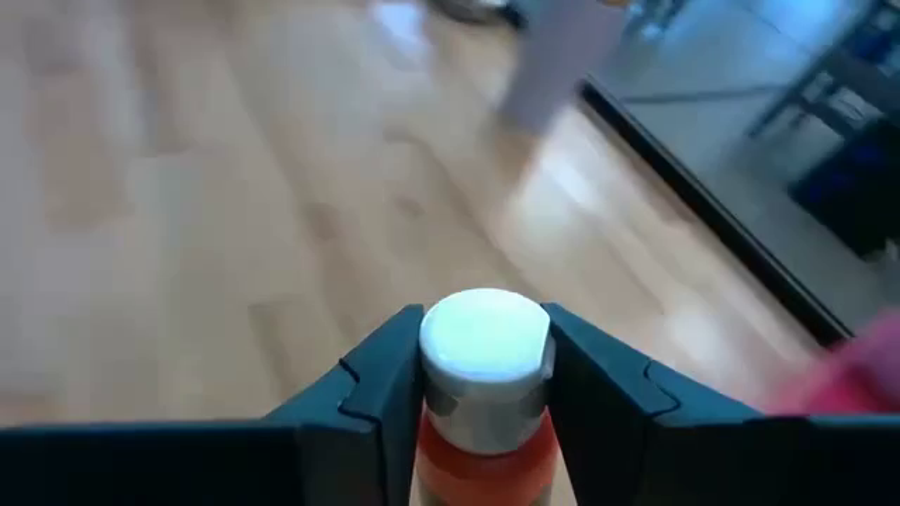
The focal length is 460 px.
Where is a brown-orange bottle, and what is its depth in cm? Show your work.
Pixel: (485, 457)
Edges: (426, 397), (544, 397)
Size in the image = 544 - 426 = 118 px
Physical size ≈ 2.2 cm
Depth = focal length · physical size / size in the image = 460 · 2.2 / 118 = 8.6 cm
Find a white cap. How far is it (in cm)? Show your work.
Pixel: (485, 343)
Edges: (486, 288), (486, 453)
Size in the image = 453 - 288 = 165 px
Physical size ≈ 3.2 cm
Depth = focal length · physical size / size in the image = 460 · 3.2 / 165 = 8.9 cm
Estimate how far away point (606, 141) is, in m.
0.479
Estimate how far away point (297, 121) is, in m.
0.360
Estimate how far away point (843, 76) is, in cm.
226.2
